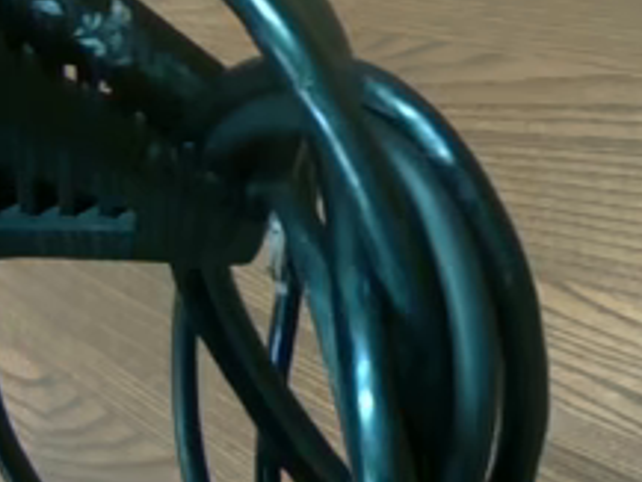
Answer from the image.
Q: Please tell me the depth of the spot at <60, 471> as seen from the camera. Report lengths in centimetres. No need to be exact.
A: about 58 cm
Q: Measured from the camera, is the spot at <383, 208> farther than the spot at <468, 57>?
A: nope
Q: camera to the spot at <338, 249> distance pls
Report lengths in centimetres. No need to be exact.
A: about 9 cm
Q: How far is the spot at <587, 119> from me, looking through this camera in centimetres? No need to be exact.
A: about 49 cm
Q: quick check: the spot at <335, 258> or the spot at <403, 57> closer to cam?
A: the spot at <335, 258>
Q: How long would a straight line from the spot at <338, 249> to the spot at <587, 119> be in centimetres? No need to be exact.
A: about 43 cm
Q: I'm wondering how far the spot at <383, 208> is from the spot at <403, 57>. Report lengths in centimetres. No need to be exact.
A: about 51 cm
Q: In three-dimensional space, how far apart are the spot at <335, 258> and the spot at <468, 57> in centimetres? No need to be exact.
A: about 49 cm
